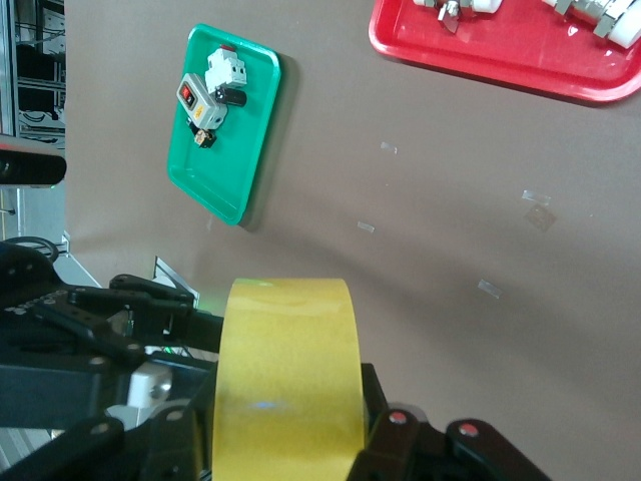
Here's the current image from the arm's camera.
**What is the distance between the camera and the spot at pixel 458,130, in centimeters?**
It's roughly 51 cm from the lens.

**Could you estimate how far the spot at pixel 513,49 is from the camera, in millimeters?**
Somewhere near 456 mm.

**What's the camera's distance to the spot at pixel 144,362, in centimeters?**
Looks like 20 cm.

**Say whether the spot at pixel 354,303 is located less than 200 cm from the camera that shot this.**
Yep.

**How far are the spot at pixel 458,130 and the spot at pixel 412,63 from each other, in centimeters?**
About 12 cm apart.

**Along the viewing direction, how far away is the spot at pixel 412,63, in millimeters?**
Its depth is about 536 mm.

